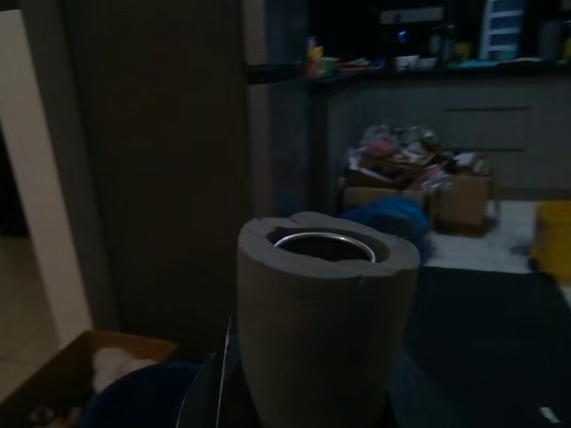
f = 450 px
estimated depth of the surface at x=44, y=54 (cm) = 106
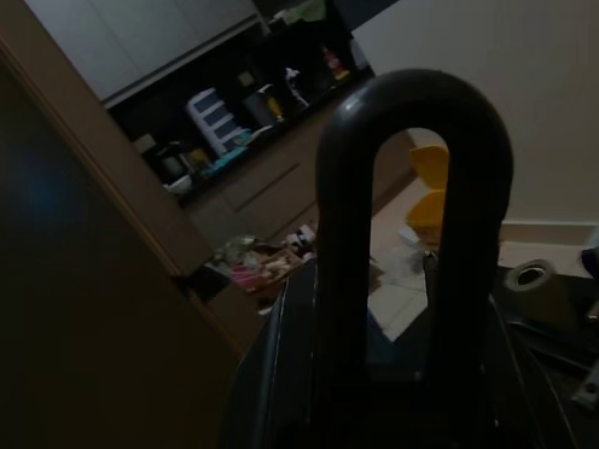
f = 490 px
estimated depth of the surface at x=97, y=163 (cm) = 60
